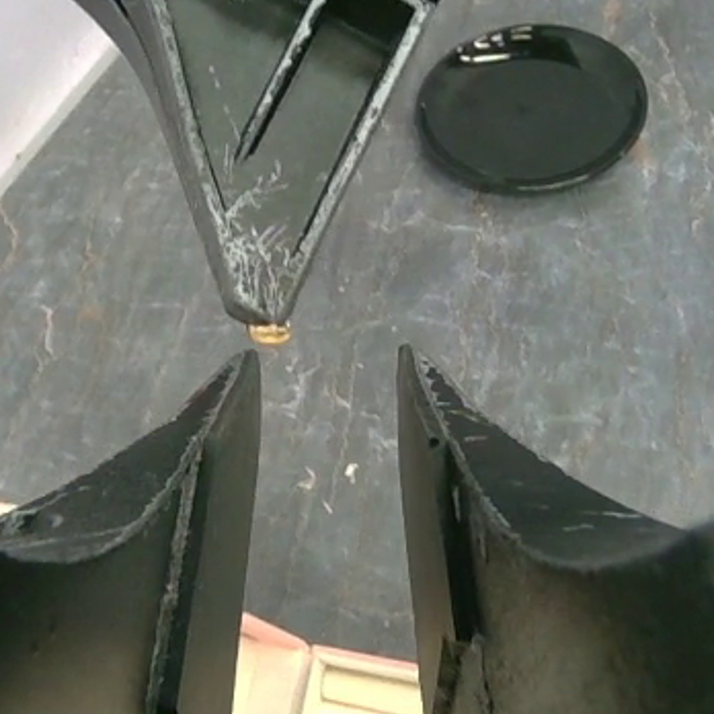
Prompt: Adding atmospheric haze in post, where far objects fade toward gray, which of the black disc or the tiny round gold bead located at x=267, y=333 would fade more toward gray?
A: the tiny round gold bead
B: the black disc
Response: B

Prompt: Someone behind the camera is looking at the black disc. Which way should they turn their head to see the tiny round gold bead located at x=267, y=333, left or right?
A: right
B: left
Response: B

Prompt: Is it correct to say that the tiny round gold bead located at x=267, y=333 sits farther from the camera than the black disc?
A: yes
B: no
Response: B

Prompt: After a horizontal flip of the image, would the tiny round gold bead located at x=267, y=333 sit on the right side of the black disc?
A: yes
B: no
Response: A

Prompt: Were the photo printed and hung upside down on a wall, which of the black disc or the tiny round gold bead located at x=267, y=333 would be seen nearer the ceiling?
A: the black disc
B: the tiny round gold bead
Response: B

